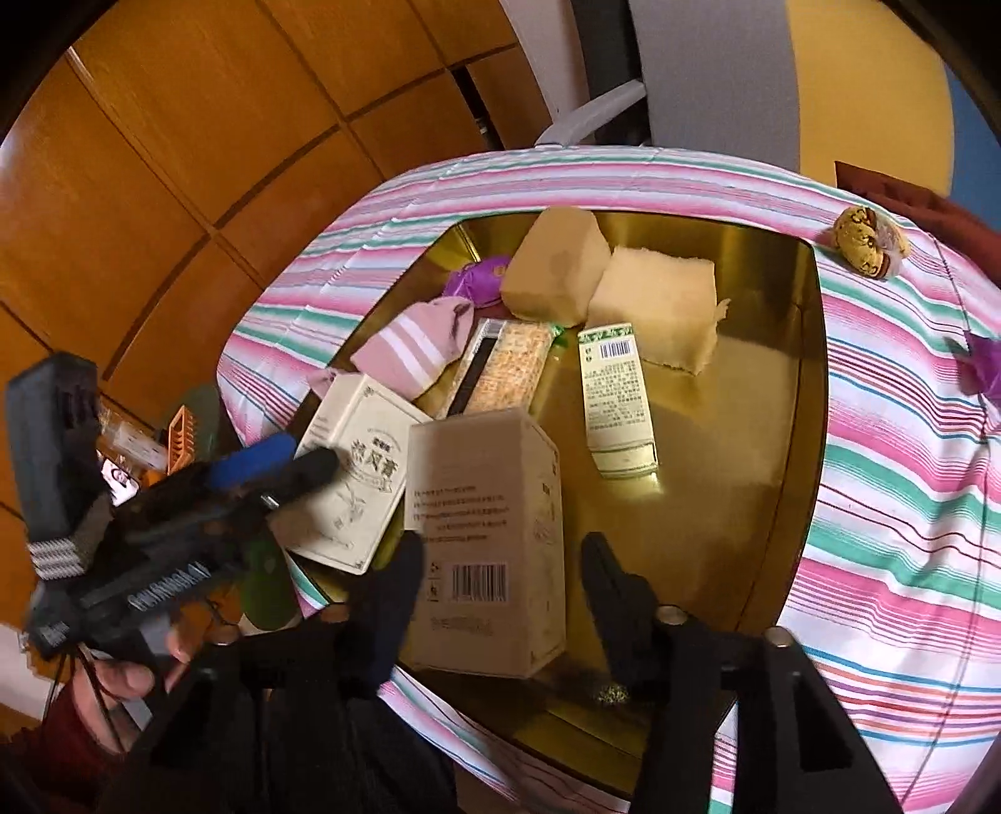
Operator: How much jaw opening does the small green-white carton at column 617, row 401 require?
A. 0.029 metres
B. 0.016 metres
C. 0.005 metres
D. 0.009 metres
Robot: A. 0.029 metres
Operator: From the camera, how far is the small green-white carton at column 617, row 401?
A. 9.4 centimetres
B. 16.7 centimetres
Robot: B. 16.7 centimetres
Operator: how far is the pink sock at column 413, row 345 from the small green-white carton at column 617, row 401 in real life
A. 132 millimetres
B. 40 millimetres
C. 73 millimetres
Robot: A. 132 millimetres
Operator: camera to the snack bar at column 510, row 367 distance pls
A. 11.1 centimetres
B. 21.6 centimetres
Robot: B. 21.6 centimetres
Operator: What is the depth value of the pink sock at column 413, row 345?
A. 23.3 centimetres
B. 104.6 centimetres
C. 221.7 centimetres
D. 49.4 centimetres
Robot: A. 23.3 centimetres
